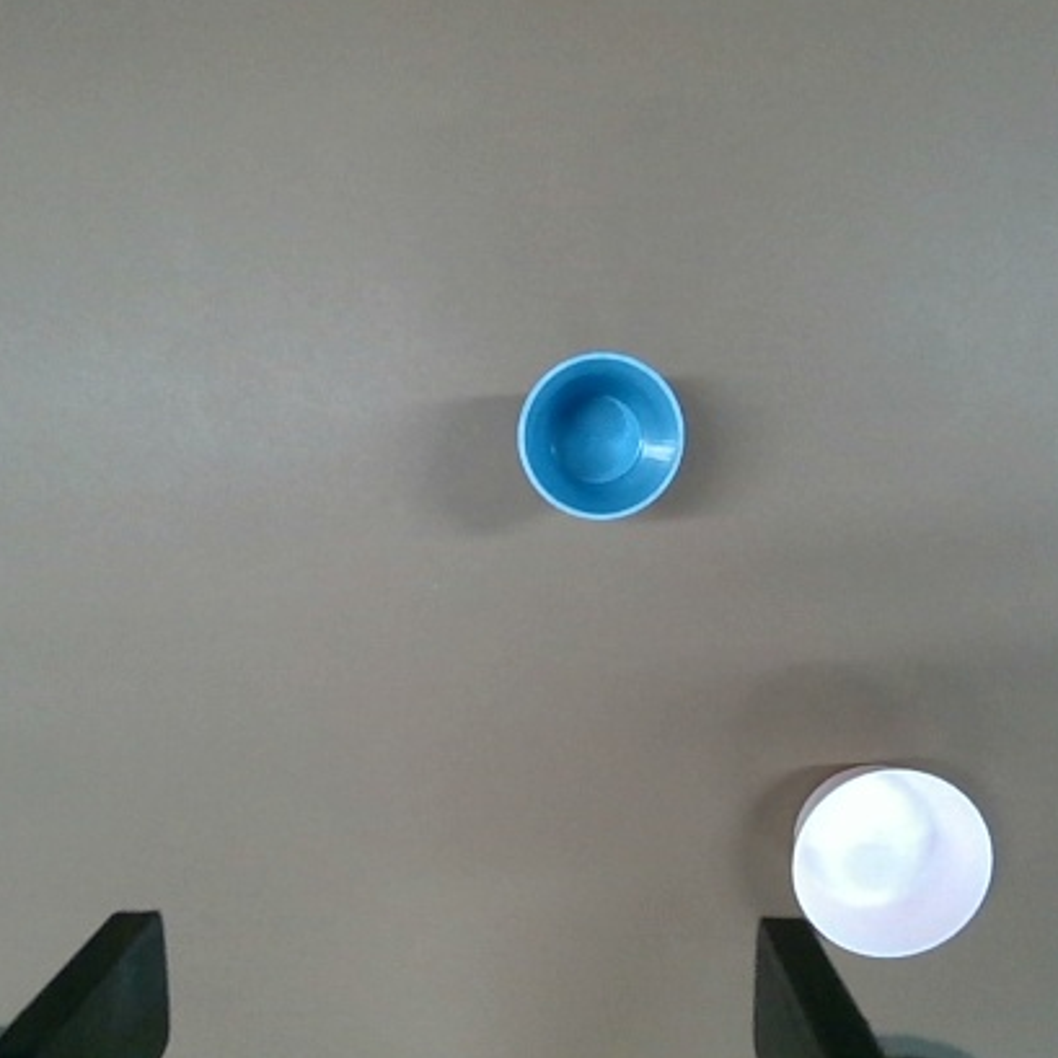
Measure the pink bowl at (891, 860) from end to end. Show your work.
Real size ≈ 11.9 cm
Edge pixels: (792, 863), (992, 863)
Size in the image = 992 - 792 = 200 px
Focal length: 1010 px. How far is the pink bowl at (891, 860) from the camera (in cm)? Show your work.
Distance from the camera = focal length × real size / size in the image = 1010 × 11.9 / 200 = 60.1 cm
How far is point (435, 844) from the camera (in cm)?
64.9
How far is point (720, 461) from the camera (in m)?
0.607
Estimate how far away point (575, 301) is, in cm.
59.5
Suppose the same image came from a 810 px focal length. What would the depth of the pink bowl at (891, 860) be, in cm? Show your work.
Distance from the camera = focal length × real size / size in the image = 810 × 11.9 / 200 = 48.2 cm
